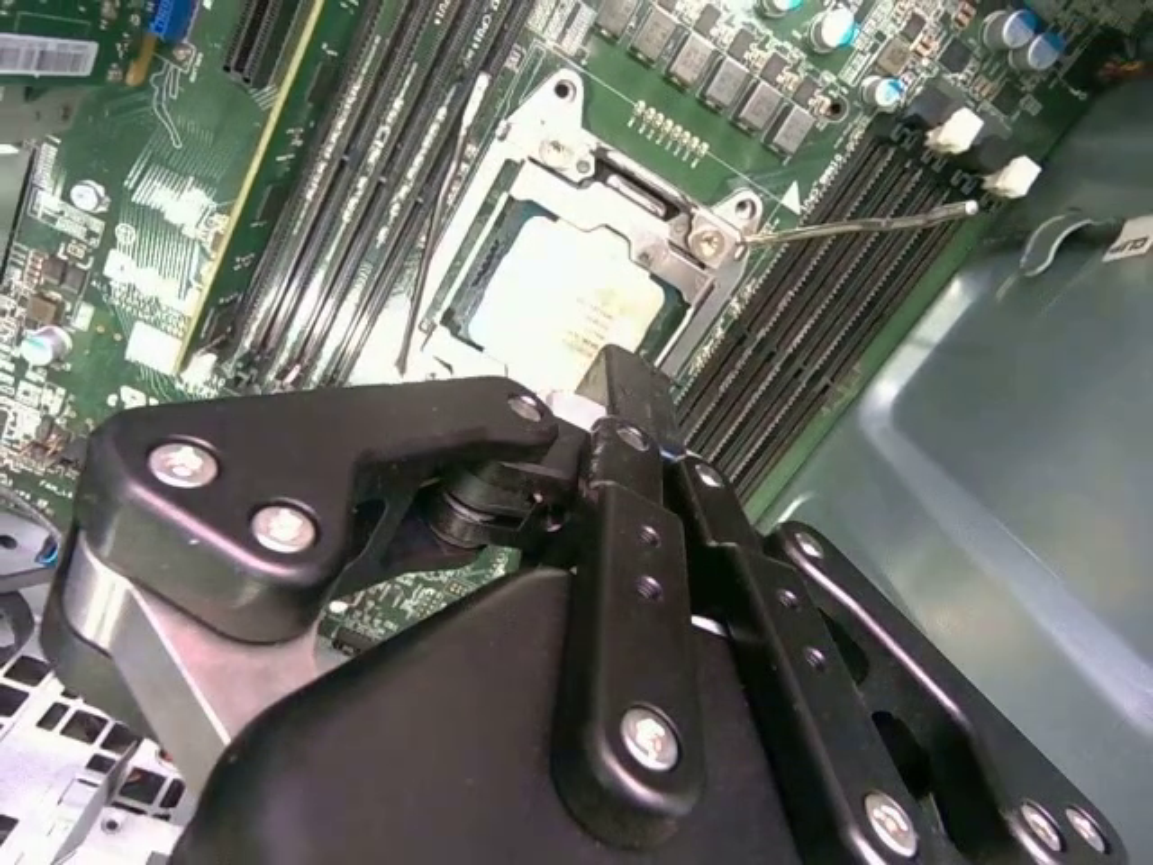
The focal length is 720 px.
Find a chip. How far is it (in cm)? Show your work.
Position in the image: (762, 103)
Opposite edges: (748, 127), (772, 89)
Size in the image = √((772 - 748)² + (127 - 89)²) = 45 px
Actual size ≈ 1.1 cm
Distance = focal length · actual size / size in the image = 720 · 1.1 / 45 = 17.6 cm
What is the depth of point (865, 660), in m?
0.106
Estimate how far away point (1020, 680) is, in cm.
13.5
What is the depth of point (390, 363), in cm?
20.6
